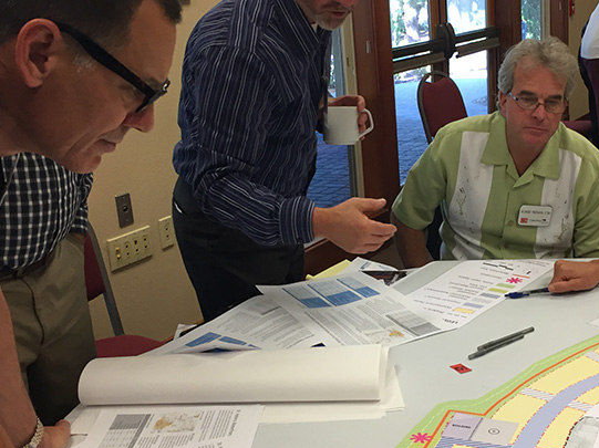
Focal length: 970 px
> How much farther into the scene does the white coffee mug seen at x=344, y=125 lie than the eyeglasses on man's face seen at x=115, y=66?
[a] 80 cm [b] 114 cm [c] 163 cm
[a]
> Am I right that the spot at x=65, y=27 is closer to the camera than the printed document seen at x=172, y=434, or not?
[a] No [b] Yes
[b]
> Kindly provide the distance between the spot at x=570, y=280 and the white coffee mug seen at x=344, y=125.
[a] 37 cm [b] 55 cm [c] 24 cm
[b]
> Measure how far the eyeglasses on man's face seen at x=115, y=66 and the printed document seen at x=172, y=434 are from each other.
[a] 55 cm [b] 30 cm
[a]
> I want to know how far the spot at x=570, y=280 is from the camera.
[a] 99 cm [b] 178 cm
[b]
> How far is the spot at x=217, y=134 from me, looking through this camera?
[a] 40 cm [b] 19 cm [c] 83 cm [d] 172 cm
[d]
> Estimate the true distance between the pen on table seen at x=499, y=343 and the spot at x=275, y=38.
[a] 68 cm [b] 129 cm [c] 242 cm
[a]
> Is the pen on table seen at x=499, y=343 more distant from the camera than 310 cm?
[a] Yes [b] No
[b]
